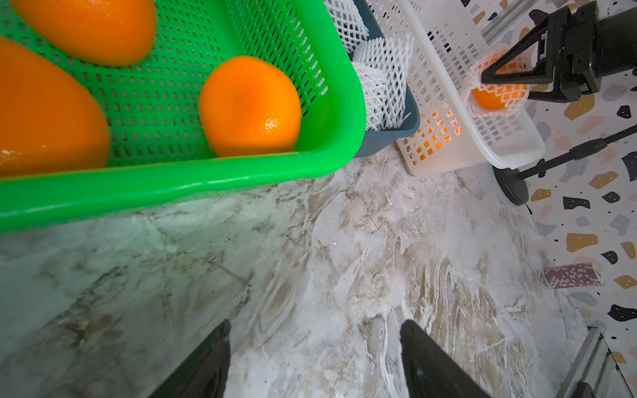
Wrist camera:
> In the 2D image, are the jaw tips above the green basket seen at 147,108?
No
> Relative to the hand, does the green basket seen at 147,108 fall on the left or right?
Left
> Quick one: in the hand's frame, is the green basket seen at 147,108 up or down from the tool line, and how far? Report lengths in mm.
74 millimetres up
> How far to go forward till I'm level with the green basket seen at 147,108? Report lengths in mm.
Roughly 123 millimetres
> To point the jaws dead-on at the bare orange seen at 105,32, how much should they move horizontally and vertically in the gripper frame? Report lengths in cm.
12.7 centimetres left, then 11.6 centimetres up
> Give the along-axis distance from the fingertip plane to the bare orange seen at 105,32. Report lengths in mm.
Roughly 104 millimetres
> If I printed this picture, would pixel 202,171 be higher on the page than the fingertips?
Yes
